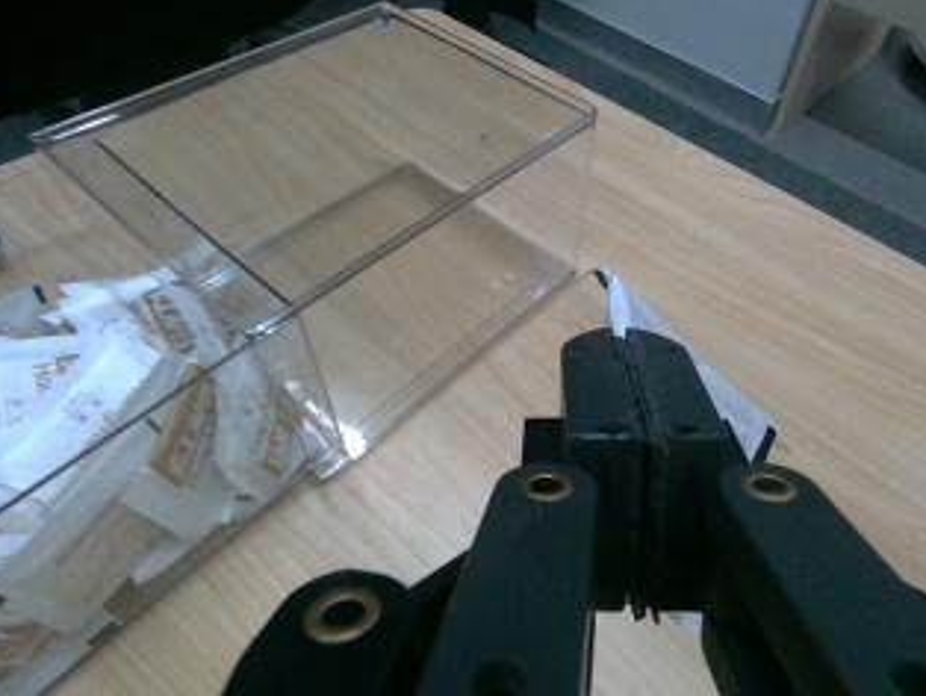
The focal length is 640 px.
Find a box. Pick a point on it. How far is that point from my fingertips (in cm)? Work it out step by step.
Where the fingertips would meet: at (612, 379), depth ≈ 11.2 cm
Box: at (334, 187), depth ≈ 40.9 cm
Forward = object depth - fingertip depth = 40.9 - 11.2 = 29.7 cm
Right of the fingertips ≈ -15.4 cm
Down from the fingertips ≈ -10.5 cm
Total distance = √(forward² + right² + down²) = √(29.7² + (-15.4)² + (-10.5)²) = 35.1 cm
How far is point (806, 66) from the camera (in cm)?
144.2
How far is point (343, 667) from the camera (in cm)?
5.0
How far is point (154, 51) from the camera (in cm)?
140.3
